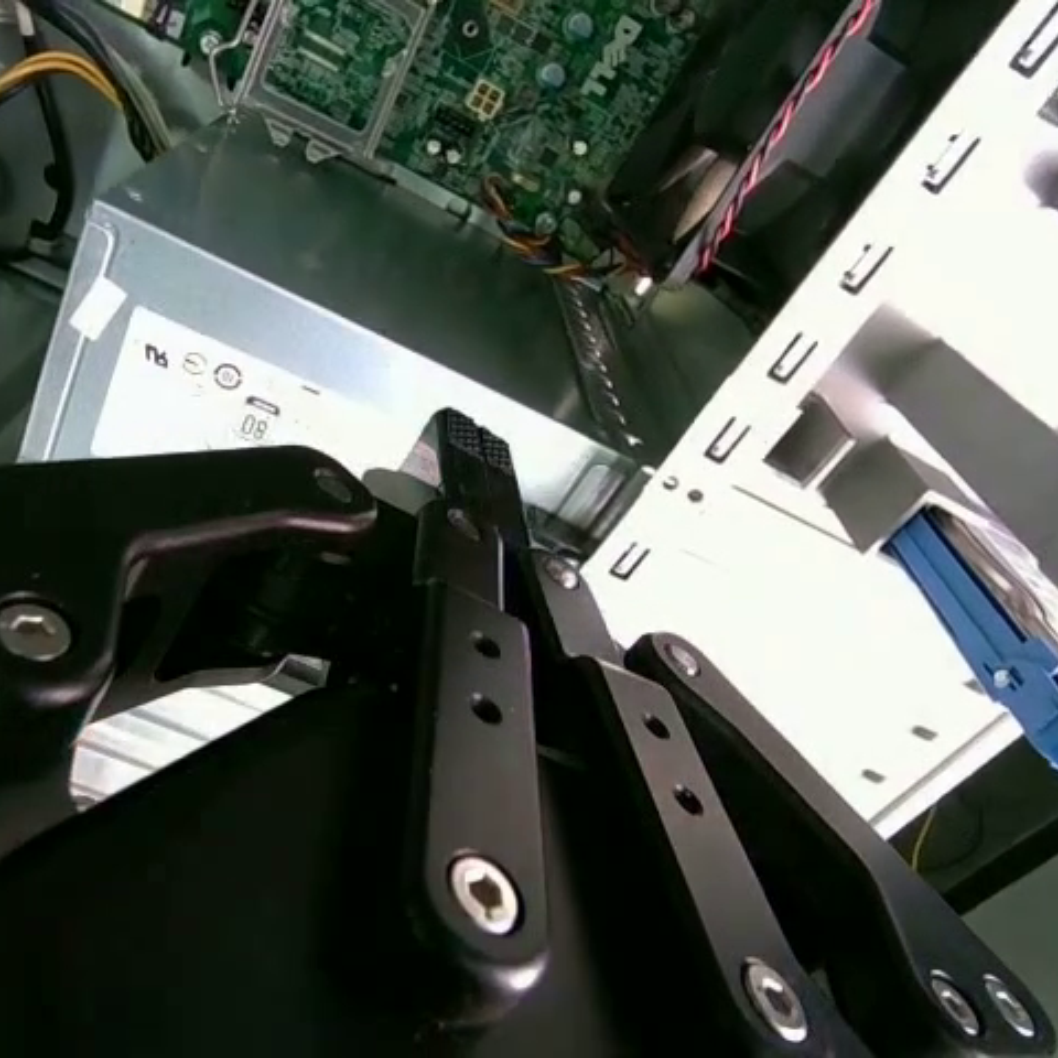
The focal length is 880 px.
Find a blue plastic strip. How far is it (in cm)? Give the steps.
Position in the image: (1017, 666)
Edge pixels: (972, 669), (1019, 628)
Span in the image = √((1019 − 972)² + (669 − 628)²) = 62 px
Physical span ≈ 2.0 cm
Depth = focal length × physical span / span in the image = 880 × 2.0 / 62 = 28.4 cm
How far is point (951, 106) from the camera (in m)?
0.155
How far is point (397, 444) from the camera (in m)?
0.215
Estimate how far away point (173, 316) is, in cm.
20.0
